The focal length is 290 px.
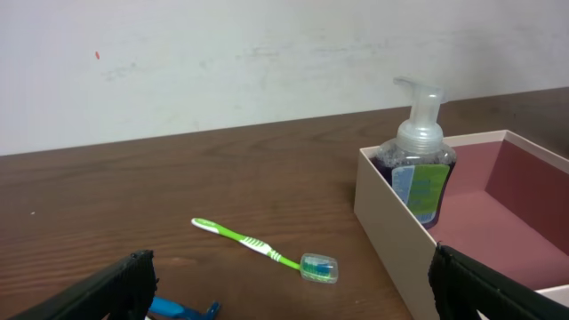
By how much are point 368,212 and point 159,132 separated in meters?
0.466

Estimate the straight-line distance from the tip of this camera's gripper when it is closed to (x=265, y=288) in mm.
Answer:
207

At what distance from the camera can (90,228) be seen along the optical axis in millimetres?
367

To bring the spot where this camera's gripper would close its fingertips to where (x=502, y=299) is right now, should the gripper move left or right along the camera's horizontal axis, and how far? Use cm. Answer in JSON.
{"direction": "right", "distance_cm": 4.6}

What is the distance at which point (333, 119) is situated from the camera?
0.630m

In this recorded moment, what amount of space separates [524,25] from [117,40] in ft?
2.752

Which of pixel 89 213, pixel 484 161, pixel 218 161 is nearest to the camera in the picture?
pixel 484 161

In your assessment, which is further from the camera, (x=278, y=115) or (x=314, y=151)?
(x=278, y=115)

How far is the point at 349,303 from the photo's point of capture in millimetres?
263

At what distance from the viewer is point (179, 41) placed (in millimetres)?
518

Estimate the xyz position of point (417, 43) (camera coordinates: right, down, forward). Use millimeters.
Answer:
(276, -248, 605)

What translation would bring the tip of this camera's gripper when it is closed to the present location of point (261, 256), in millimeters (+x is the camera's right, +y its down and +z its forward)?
(-26, 71, 219)

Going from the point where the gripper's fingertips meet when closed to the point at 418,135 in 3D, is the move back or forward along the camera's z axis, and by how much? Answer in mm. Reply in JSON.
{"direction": "forward", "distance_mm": 174}

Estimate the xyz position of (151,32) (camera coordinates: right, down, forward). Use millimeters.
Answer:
(-237, -225, 503)

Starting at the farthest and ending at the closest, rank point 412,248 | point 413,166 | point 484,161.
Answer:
point 484,161
point 413,166
point 412,248

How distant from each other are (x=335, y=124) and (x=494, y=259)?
1.230ft

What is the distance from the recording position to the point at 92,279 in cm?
7.2

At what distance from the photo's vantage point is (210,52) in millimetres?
537

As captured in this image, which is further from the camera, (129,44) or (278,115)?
(278,115)

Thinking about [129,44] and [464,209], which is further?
[129,44]

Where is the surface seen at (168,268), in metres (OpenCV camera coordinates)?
(-0.126, 0.116, 0.307)

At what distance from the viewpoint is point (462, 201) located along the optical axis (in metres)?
0.375

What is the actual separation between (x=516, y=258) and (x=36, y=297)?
1.595 ft

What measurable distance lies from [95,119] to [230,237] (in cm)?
41.6

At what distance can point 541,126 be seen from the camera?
555 millimetres

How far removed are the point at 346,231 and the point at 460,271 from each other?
0.275 meters

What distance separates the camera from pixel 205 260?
1.029 ft
